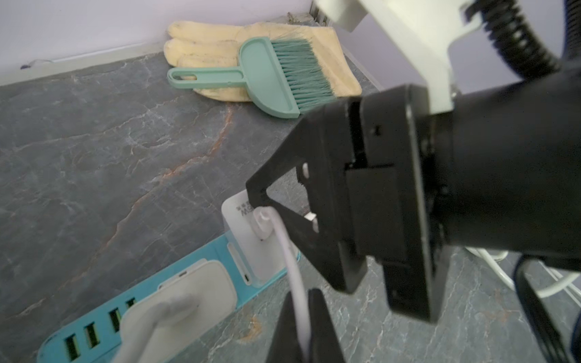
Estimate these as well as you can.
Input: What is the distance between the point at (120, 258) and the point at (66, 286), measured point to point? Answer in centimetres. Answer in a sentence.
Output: Going straight from the point at (120, 258) to the point at (66, 286) covers 3.4 cm.
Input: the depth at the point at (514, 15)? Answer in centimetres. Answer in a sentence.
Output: By my estimate, the point at (514, 15) is 6.2 cm from the camera.
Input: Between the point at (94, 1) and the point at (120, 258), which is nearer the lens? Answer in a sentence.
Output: Between the point at (120, 258) and the point at (94, 1), the lens is nearest to the point at (120, 258).
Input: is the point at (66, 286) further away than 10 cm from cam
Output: Yes.
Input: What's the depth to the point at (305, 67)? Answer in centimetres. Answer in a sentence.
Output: The depth of the point at (305, 67) is 32.1 cm.
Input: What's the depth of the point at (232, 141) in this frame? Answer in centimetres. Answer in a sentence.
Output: The range from the camera to the point at (232, 141) is 25.5 cm.
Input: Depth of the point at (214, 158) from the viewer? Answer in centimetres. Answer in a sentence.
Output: The camera is separated from the point at (214, 158) by 24.1 cm.
